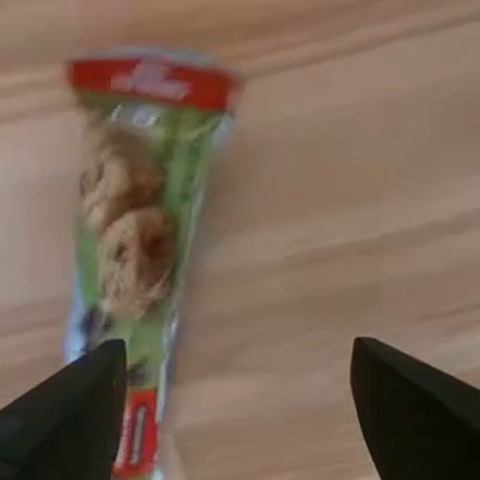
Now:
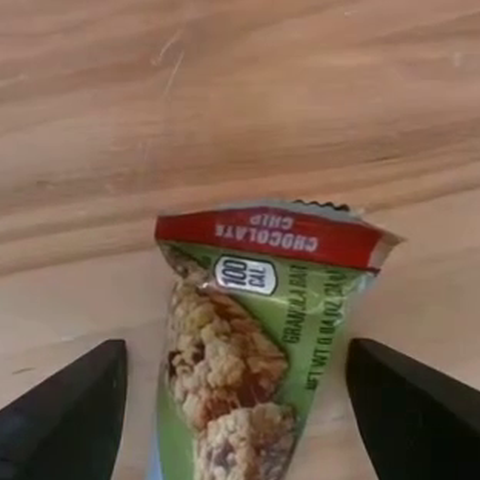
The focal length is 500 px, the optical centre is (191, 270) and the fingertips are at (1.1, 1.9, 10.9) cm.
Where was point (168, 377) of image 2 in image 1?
[80, 196]
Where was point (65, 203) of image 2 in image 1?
[14, 69]
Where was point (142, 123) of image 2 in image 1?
[73, 5]
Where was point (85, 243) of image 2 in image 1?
[30, 101]
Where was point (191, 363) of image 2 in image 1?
[95, 181]
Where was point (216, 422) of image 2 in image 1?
[112, 226]
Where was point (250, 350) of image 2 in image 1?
[136, 168]
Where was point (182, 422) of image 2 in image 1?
[90, 231]
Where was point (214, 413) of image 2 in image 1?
[111, 219]
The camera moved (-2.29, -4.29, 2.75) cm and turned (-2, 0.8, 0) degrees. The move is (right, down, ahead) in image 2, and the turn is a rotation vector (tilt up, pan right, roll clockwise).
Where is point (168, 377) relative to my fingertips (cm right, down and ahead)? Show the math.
Same point in image 1: (80, 196)
Lens distortion: small
Corrected for the turn = (80, 196) rotated by (2, -0.8, 0) degrees = (72, 178)
Parallax in y = 178 - 377 = -199 px
Pixels from centre = 178 - 270 = -92 px
Depth = (focal length * move down - pixels from centre * move ahead) / parallax = (500 * (-4.29) - (-92) * 2.75) / (-199) = (-2145 - (-253)) / (-199) = -1892 / (-199) = 9.5 cm
Right of the camera = (x - centre x) * depth / focal length = (168 - 191) * 9.5 / 500 = -0.4 cm
Down from the camera = (y - centre y) * depth / focal length = (377 - 270) * 9.5 / 500 = 2.0 cm
From the fingertips = (right, down, depth) - fingertips = (-0.4, 2.0, 9.5) - (1.1, 1.9, 10.9) = (-1.5, 0.1, -1.4) cm
If I closed now, would that point be between the fingertips? yes
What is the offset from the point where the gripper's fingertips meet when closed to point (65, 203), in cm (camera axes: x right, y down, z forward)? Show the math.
Same point in image 1: (14, 69)
Lens distortion: small
Corrected for the turn = (14, 69) rotated by (2, -0.8, 0) degrees = (3, 47)
Parallax in y = 47 - 203 = -156 px
Pixels from centre = 47 - 270 = -223 px
Depth = (focal length * move down - pixels from centre * move ahead) / parallax = (500 * (-4.29) - (-223) * 2.75) / (-156) = (-2145 - (-613.25)) / (-156) = -1531.75 / (-156) = 9.8 cm
Right of the camera = (x - centre x) * depth / focal length = (65 - 191) * 9.8 / 500 = -2.5 cm
Down from the camera = (y - centre y) * depth / focal length = (203 - 270) * 9.8 / 500 = -1.3 cm
From the fingertips = (right, down, depth) - fingertips = (-2.5, -1.3, 9.8) - (1.1, 1.9, 10.9) = (-3.6, -3.2, -1.1) cm
If I closed now, would that point be between the fingertips? no
